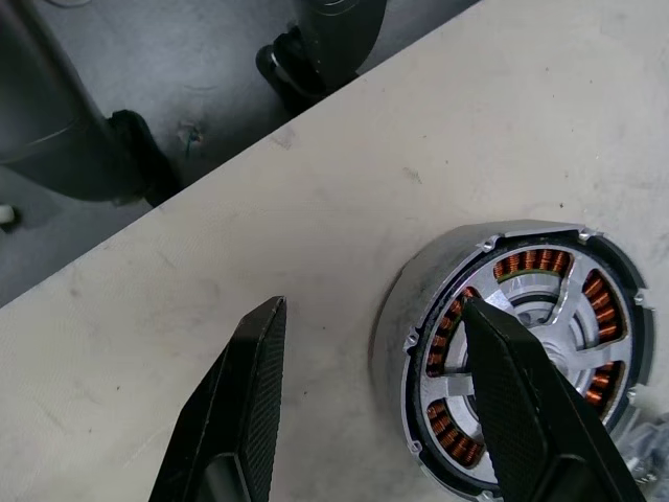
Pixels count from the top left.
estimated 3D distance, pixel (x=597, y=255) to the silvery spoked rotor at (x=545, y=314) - 28 mm
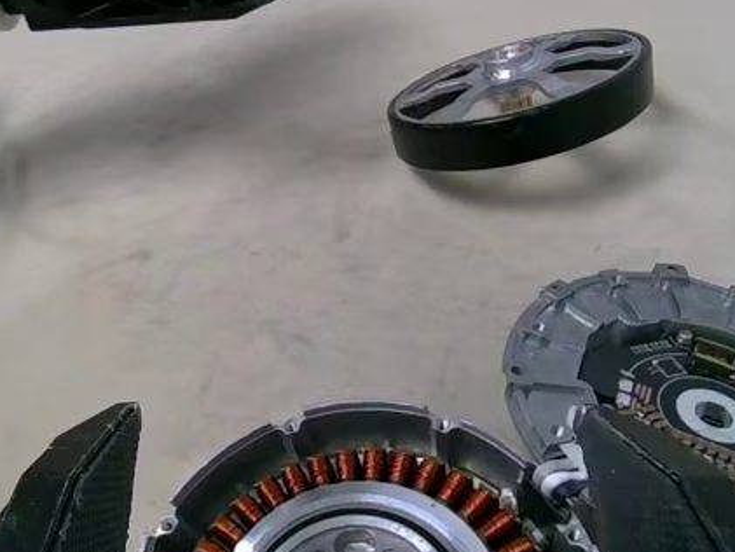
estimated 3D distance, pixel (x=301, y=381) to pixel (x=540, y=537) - 75 mm
